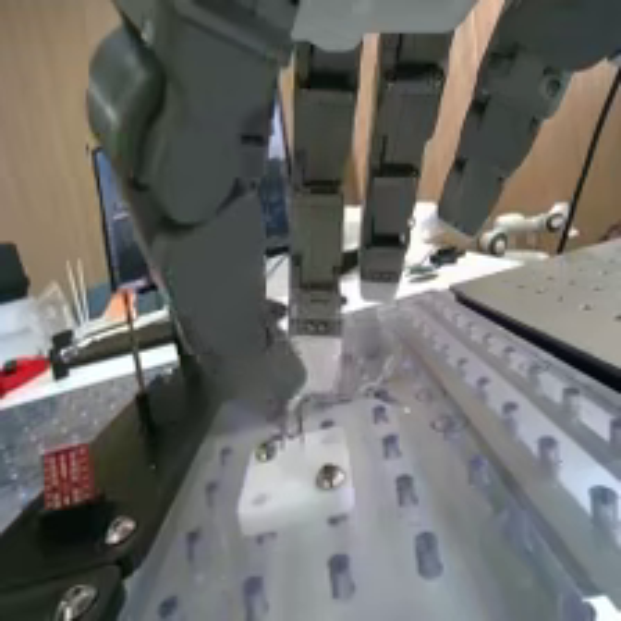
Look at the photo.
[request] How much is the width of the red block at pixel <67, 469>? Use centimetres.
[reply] 1.8 centimetres
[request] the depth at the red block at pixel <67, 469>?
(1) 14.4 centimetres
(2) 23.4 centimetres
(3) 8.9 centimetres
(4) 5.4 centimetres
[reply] 1
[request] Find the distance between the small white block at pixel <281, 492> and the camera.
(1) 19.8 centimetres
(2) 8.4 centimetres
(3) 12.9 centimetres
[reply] 3
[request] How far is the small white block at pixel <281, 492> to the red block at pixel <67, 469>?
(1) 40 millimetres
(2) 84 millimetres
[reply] 2
